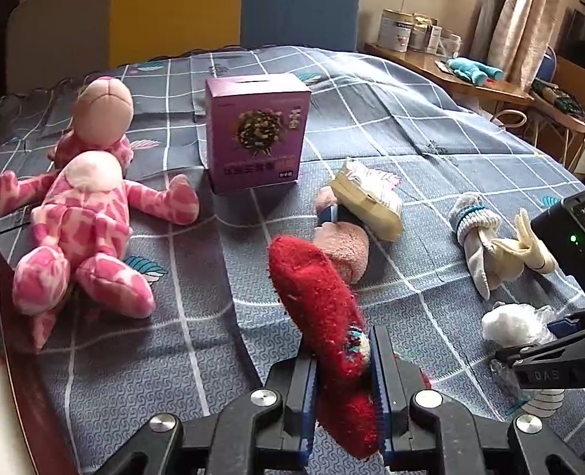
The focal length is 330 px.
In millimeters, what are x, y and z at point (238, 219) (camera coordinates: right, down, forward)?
(-56, -19, 340)

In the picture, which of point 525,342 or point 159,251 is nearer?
point 525,342

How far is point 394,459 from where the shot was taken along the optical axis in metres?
0.060

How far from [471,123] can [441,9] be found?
1.041 m

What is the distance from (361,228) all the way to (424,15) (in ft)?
4.614

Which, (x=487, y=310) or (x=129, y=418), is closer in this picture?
(x=129, y=418)

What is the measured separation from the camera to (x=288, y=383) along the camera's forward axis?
0.279 feet

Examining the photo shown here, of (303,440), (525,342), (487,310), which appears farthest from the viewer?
(487,310)

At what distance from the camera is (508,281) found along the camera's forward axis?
27.0cm

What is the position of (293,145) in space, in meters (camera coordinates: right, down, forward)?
(-0.001, -0.102, 0.358)

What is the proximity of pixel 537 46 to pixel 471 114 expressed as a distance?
3.553 ft

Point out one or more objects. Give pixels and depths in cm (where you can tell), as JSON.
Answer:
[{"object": "fuzzy red sock", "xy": [319, 302], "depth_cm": 10.1}, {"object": "pink spotted plush toy", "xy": [81, 226], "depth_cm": 22.0}, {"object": "open box", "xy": [28, 371]}, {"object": "white roll", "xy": [1, 431]}, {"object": "purple carton", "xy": [257, 130], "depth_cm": 32.7}]

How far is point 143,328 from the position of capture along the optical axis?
9.16 inches

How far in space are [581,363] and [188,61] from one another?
856 millimetres

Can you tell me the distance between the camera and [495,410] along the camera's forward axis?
0.620 ft

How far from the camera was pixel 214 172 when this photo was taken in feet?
1.143

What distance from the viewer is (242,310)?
238 mm

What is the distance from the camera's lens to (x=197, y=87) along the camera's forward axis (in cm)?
60.9
